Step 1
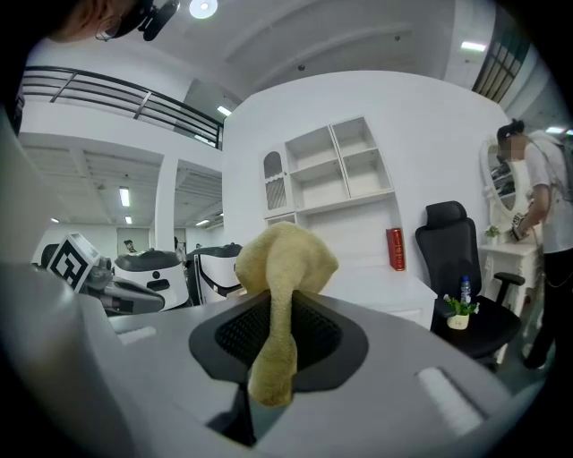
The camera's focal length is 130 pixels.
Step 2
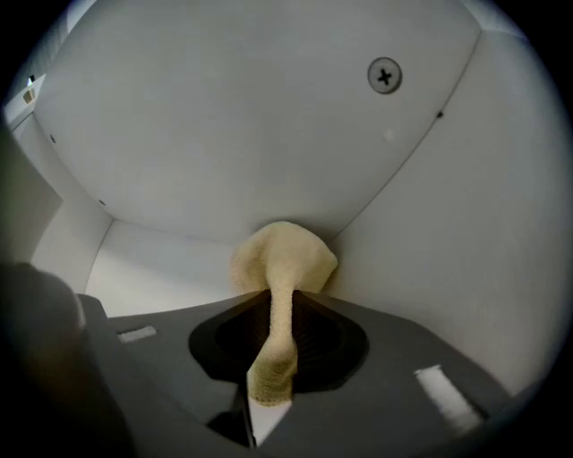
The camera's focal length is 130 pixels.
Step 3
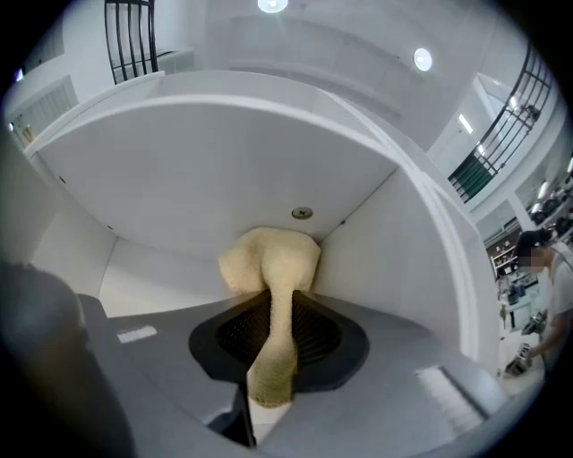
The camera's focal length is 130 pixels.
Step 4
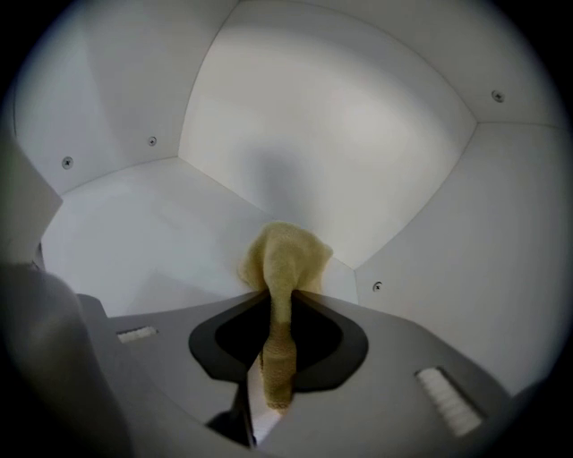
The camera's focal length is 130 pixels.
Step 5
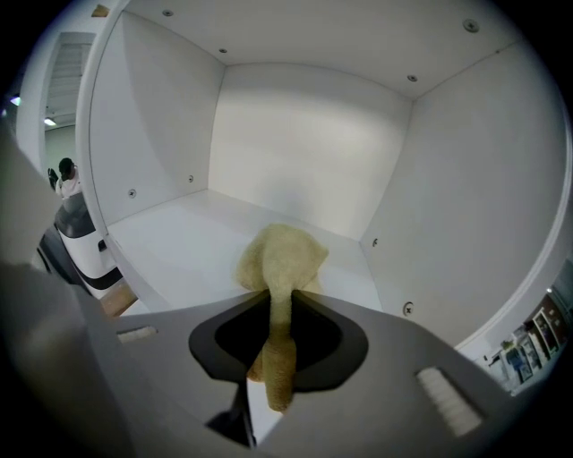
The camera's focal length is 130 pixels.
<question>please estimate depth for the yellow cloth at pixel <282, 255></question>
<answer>Estimated at 0.11 m.</answer>
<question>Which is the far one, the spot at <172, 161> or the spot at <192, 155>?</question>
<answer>That's the spot at <192, 155>.</answer>
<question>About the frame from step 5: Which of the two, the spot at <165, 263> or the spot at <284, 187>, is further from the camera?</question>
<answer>Looks like the spot at <284, 187>.</answer>
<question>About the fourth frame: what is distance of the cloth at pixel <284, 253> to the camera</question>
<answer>0.11 m, roughly.</answer>
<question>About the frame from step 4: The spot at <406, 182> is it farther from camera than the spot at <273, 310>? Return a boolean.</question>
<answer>True</answer>
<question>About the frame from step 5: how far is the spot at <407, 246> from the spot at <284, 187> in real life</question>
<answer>The distance is about 0.22 m.</answer>
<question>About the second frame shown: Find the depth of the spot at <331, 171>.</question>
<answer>That's 0.07 m.</answer>
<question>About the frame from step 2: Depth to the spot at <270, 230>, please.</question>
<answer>That's 0.12 m.</answer>
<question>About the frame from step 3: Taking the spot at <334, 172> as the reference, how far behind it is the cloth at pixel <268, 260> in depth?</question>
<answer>The cloth at pixel <268, 260> is 0.04 m farther back.</answer>
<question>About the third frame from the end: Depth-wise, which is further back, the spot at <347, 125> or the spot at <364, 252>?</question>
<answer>That's the spot at <347, 125>.</answer>
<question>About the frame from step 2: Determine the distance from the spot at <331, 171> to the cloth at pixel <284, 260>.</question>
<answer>Around 0.07 m, point to point.</answer>
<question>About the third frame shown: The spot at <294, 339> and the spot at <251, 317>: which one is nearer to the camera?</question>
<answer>Should be the spot at <251, 317>.</answer>
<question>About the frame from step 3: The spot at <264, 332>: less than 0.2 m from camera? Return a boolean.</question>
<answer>True</answer>
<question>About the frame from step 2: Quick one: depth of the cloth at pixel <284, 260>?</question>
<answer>0.10 m, roughly.</answer>
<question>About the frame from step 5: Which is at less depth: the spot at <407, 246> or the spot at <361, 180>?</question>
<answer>It's the spot at <407, 246>.</answer>
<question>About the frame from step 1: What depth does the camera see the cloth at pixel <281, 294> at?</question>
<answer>Depth: 0.10 m.</answer>
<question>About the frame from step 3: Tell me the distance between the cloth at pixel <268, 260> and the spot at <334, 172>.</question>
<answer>roughly 0.08 m</answer>
